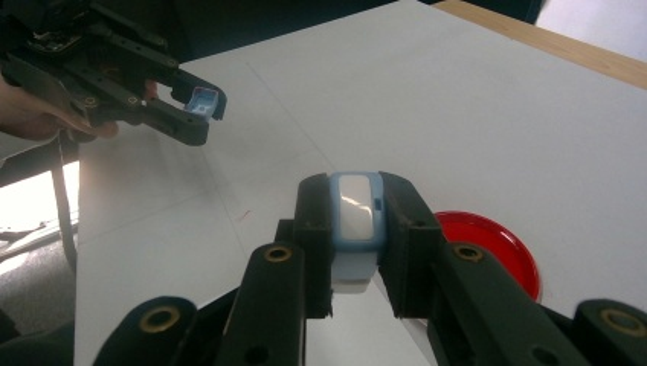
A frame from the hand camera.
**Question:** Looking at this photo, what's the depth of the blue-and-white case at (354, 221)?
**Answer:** 8.5cm

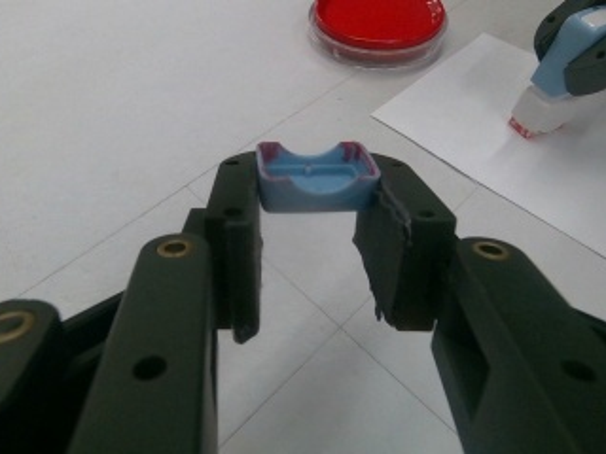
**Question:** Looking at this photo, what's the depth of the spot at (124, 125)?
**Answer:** 20.5cm

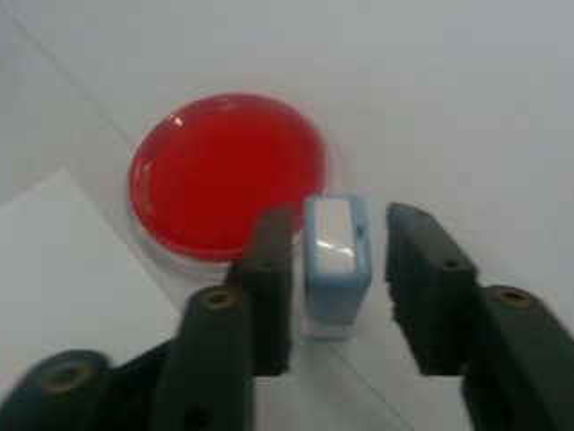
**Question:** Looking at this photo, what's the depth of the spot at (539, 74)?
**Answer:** 18.1cm

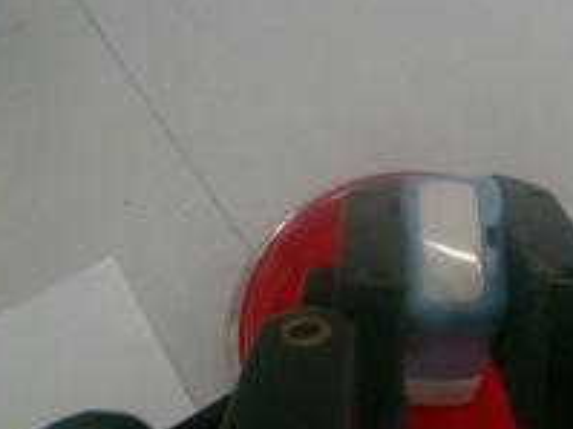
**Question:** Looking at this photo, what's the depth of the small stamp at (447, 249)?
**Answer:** 8.4cm

